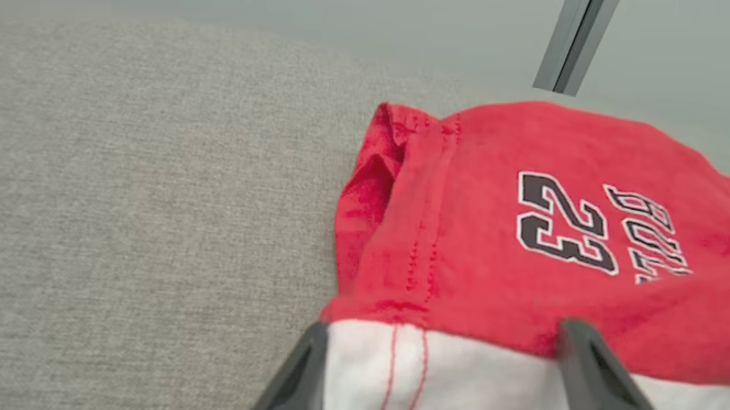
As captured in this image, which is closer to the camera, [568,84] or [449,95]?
[449,95]

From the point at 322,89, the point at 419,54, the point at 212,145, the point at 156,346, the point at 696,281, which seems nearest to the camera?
the point at 696,281

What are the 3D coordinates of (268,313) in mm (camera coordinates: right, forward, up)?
(-27, 156, -31)

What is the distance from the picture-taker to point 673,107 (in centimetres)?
69.3

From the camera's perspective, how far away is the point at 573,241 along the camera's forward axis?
0.144 m

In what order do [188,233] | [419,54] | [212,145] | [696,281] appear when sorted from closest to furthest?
1. [696,281]
2. [188,233]
3. [212,145]
4. [419,54]

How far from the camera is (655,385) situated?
108 millimetres

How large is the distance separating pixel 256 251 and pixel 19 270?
2.39 inches

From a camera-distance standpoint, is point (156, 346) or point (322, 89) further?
point (322, 89)

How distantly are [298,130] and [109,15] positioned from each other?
0.483 feet

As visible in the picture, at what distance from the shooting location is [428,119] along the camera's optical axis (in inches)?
8.26

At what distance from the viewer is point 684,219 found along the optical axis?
0.176 metres

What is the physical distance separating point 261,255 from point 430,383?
0.090 m

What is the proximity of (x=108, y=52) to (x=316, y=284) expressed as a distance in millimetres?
177

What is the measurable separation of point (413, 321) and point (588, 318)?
41 millimetres

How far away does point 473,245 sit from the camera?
0.446 ft

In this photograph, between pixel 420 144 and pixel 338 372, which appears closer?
pixel 338 372

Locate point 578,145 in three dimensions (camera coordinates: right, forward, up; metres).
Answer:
(0.075, 0.187, 0.022)

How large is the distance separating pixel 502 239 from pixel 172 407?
0.091m

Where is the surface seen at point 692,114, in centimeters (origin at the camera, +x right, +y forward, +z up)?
(43.8, 69.2, 12.7)

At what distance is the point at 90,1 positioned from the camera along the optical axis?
0.341 meters

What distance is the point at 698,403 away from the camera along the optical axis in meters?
0.110

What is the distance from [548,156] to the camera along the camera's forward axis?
0.179m
